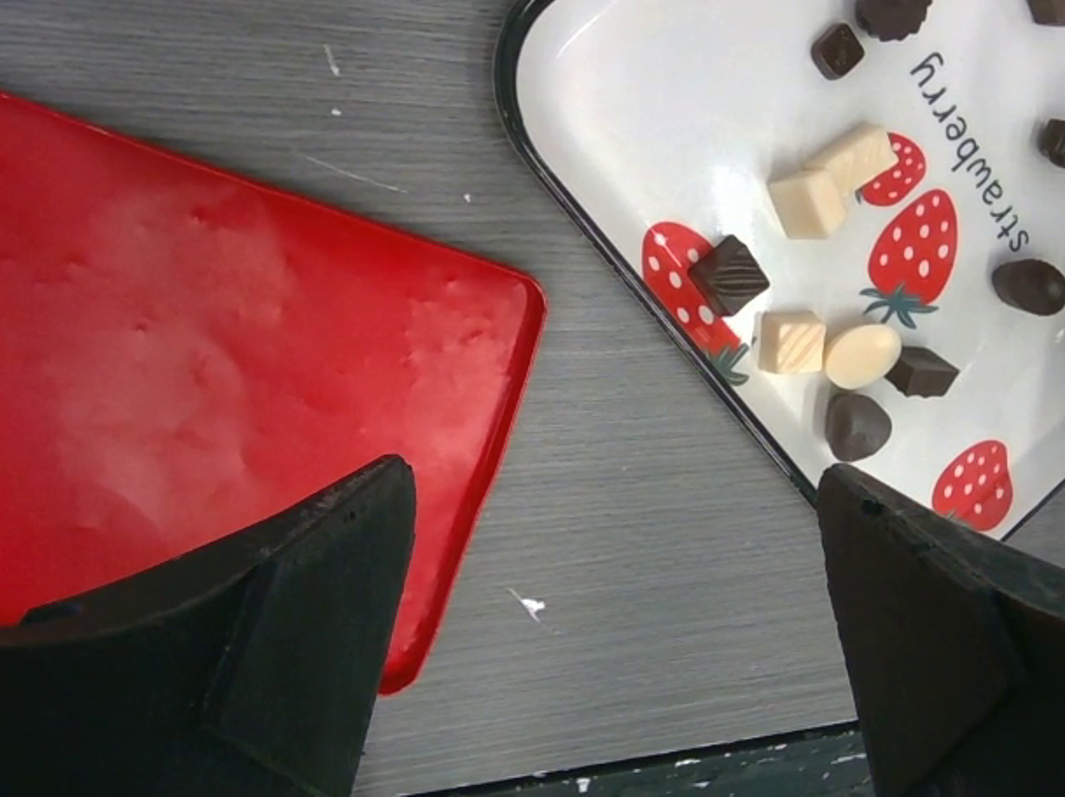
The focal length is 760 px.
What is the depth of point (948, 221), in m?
0.355
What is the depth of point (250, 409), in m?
0.296
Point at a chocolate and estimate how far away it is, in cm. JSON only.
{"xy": [731, 280], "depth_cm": 31.9}
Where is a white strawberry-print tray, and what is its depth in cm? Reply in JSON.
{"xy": [670, 102], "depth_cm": 30.4}
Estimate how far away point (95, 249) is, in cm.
26.7
